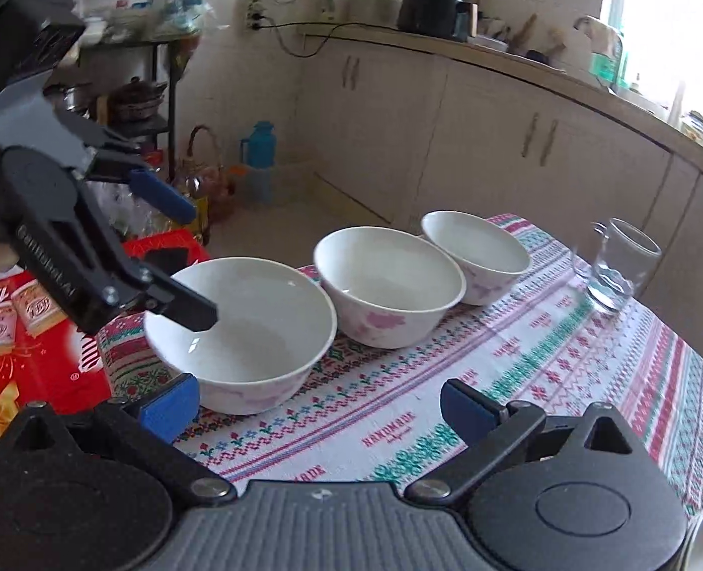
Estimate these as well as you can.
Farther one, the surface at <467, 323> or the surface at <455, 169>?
the surface at <455, 169>
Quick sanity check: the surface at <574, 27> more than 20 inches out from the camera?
yes
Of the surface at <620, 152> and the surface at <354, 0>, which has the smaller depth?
the surface at <620, 152>
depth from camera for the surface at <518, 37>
46.1 inches
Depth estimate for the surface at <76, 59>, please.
27.3 inches
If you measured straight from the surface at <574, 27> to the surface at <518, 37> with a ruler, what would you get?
13.3 inches
